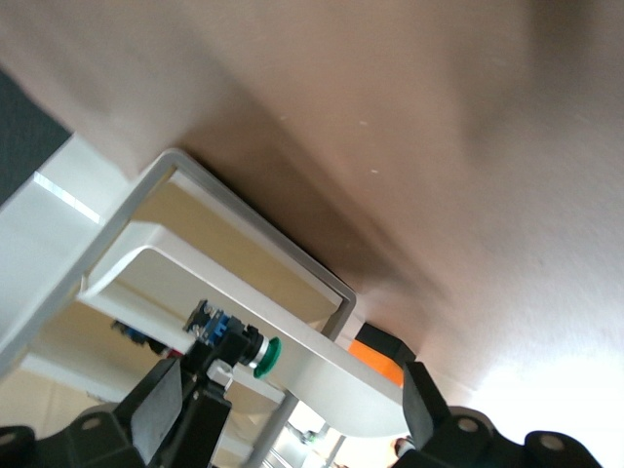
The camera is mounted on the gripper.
Question: Work out how far left or right the button @ (262, 355) is from the claw. Use cm.
Answer: 2.8 centimeters left

Question: what is distance of the button @ (262, 355) to the camera
Use cm.
Answer: 27.3 centimeters

